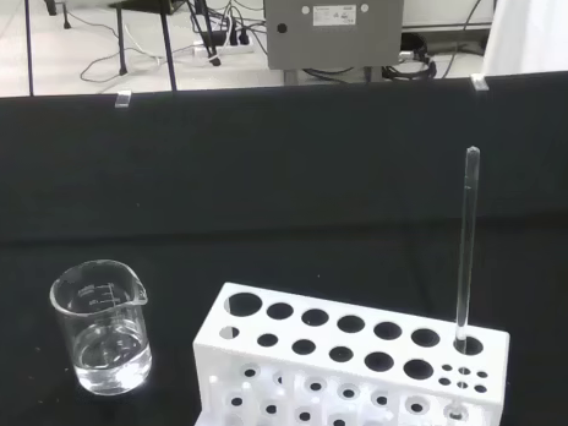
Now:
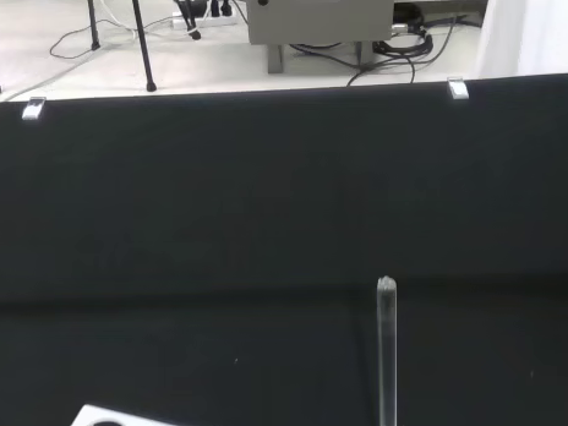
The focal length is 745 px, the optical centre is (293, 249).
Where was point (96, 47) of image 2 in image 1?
[123, 72]
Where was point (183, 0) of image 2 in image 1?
[204, 30]
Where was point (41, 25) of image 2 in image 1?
[70, 52]
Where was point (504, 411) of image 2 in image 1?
[533, 308]
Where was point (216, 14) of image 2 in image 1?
[234, 43]
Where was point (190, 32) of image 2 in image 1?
[210, 59]
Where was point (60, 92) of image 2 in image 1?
hidden
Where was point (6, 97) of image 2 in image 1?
hidden
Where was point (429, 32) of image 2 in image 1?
[432, 59]
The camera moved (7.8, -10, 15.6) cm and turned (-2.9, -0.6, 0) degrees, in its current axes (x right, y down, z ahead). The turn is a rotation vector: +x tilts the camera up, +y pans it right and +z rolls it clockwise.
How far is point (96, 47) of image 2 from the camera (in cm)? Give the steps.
Same point in image 1: (123, 72)
Lens distortion: small
Without the rotation = (123, 72) rotated by (2.9, 0.6, 0) degrees = (129, 32)
Disparity in x = 129 - 96 = 33 px
Pixels from centre = 129 - 293 = -164 px
Depth = (focal length * move right - pixels from centre * move ahead) / disparity = (745 * 7.8 - (-164) * 15.6) / 33 = (5811 - (-2558.4)) / 33 = 8369.4 / 33 = 253.6 cm
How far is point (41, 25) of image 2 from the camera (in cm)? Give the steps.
Same point in image 1: (70, 52)
Lens distortion: small
Without the rotation = (70, 52) rotated by (2.9, 0.6, 0) degrees = (75, 12)
Disparity in x = 75 - 41 = 34 px
Pixels from centre = 75 - 293 = -218 px
Depth = (focal length * move right - pixels from centre * move ahead) / disparity = (745 * 7.8 - (-218) * 15.6) / 34 = (5811 - (-3400.8)) / 34 = 9211.8 / 34 = 270.9 cm
